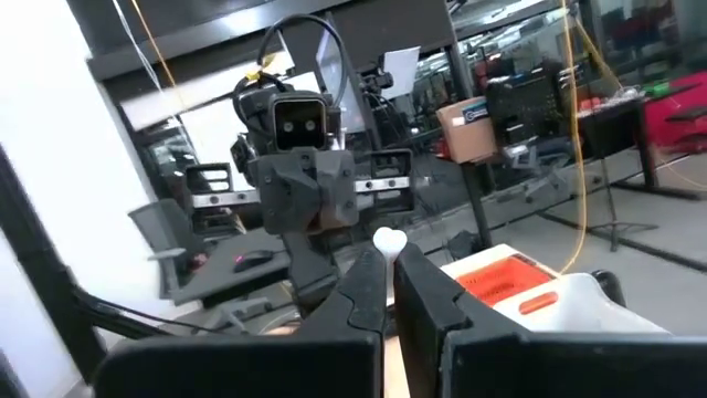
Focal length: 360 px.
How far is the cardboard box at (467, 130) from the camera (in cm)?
231.9
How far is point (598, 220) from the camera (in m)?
2.583
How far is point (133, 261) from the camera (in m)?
3.043
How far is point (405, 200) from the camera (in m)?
0.319
